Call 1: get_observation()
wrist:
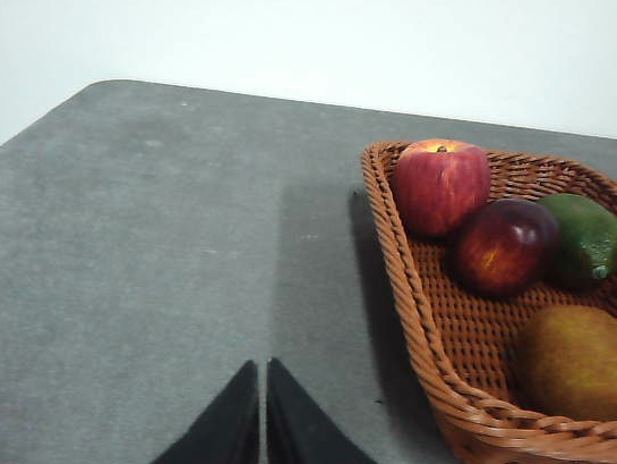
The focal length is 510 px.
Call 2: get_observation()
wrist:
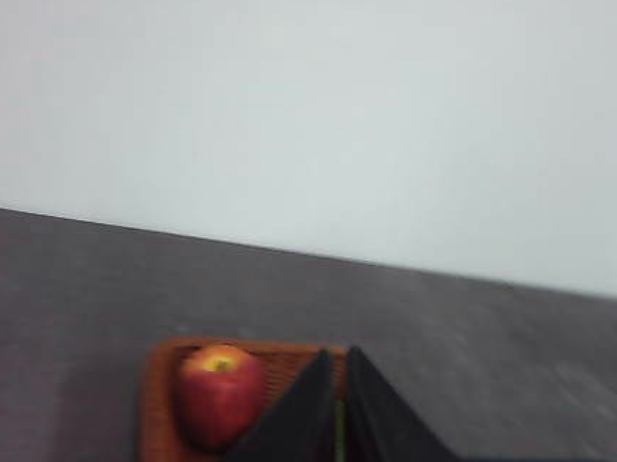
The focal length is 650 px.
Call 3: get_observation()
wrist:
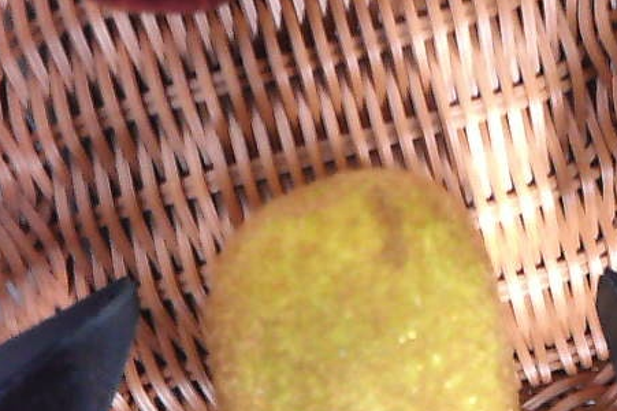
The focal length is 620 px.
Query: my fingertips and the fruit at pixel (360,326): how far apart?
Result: Roughly 1.9 centimetres.
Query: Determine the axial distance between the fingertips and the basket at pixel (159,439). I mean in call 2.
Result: 25.1 centimetres more.
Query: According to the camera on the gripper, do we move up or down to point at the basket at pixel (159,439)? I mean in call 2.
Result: Needs to go down.
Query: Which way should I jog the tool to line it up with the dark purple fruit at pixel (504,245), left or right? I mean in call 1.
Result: Right, as far as I can tell.
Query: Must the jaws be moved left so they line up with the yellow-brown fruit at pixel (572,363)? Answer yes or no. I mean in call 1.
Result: no
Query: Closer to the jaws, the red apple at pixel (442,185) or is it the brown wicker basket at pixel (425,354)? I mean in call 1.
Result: Pretty sure it's the brown wicker basket.
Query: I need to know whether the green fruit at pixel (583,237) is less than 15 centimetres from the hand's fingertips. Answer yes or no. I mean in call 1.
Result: no
